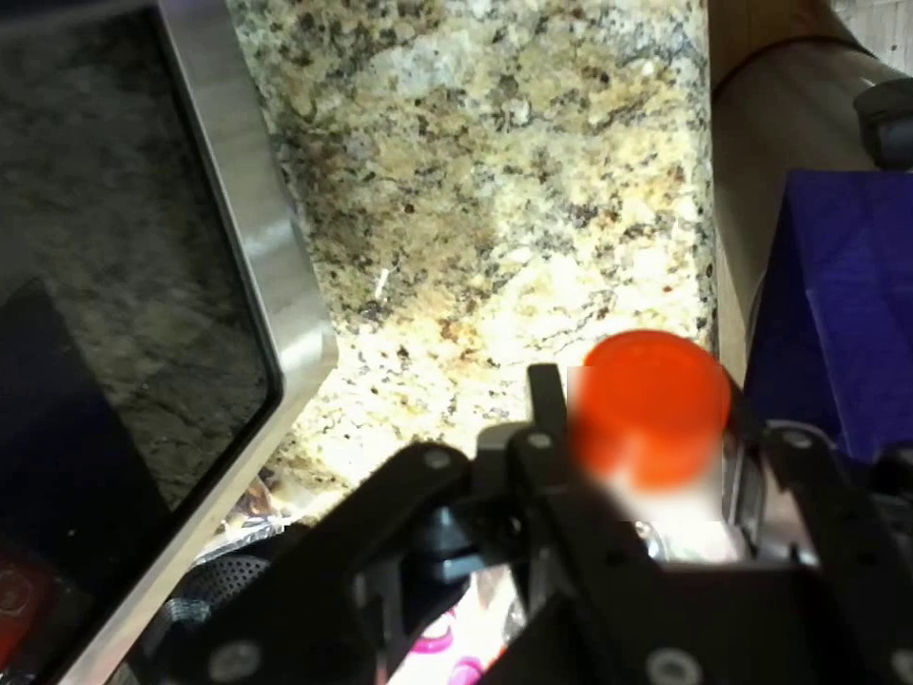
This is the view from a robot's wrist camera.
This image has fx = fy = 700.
the orange-red cap real width (centimetres): 3.0
depth at the orange-red cap (centimetres): 14.1
